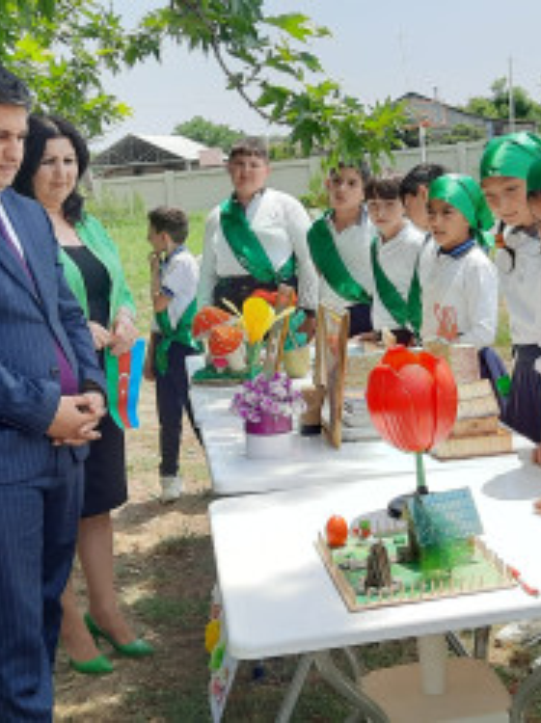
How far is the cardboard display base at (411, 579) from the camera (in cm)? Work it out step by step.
Endpoints: (330, 576), (508, 565)
Physical size: about 30.1 cm
Size in the image = sqrt((508 - 330)^2 + (576 - 565)^2) = 178 px
Focal length: about 1100 px
Distance = focal length * physical size / size in the image = 1100 * 30.1 / 178 = 186.0 cm
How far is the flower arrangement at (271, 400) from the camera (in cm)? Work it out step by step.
Endpoints: (232, 399), (302, 398)
Physical size: about 18.0 cm
Size in the image = sqrt((302 - 232)^2 + (399 - 398)^2) = 70 px
Distance = focal length * physical size / size in the image = 1100 * 18.0 / 70 = 282.9 cm
